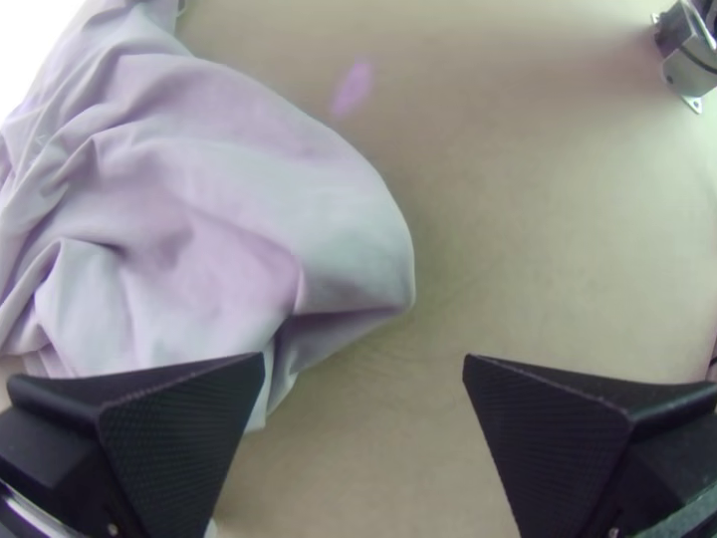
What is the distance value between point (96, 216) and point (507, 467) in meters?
0.22

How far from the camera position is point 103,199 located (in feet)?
0.50

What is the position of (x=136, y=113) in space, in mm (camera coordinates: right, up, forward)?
(-123, 87, 147)

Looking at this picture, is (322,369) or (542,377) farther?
(322,369)

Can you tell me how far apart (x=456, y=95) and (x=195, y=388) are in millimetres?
200

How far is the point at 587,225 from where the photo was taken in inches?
6.83

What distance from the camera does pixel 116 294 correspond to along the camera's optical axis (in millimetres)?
152

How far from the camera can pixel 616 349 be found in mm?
168

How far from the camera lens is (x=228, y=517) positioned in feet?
0.59

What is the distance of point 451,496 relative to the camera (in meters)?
0.17

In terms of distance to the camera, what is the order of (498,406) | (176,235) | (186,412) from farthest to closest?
(176,235)
(498,406)
(186,412)

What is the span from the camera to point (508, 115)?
180mm

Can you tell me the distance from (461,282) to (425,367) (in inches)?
1.94

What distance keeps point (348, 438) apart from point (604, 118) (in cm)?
26.8

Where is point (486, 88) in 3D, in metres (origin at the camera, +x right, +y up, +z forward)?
(0.079, 0.113, 0.182)

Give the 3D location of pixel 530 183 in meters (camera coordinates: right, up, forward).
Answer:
(0.099, 0.050, 0.177)

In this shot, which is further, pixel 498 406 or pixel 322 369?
pixel 322 369

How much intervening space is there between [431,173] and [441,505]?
0.20 metres

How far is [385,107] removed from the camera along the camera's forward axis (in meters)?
0.18

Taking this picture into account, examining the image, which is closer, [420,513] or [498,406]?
[498,406]

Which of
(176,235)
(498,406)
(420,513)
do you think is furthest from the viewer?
(420,513)

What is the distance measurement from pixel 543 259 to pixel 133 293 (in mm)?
224

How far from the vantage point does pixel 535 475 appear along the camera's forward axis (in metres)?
0.07
